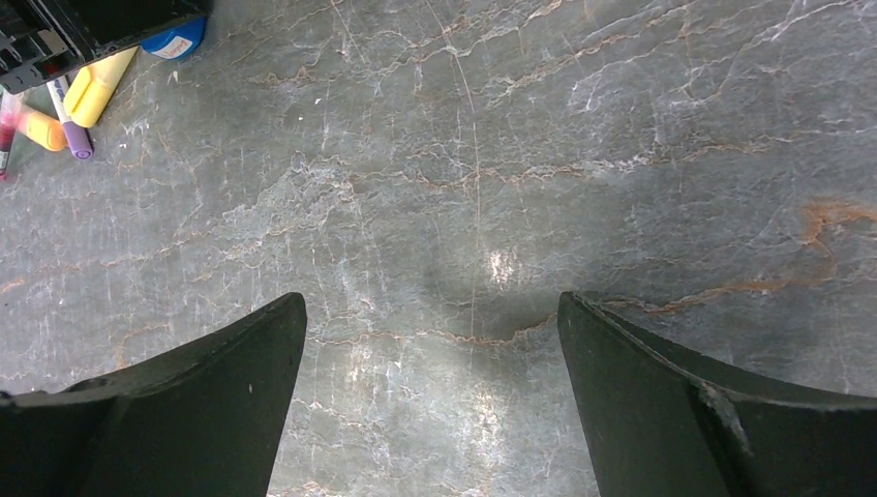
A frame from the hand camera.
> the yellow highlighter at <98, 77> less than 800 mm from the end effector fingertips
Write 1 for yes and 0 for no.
1
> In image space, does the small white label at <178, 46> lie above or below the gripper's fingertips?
above
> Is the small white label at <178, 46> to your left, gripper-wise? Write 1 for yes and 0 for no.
1
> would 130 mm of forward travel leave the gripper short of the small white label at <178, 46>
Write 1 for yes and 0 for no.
1
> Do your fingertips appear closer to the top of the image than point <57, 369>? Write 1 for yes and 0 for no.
1
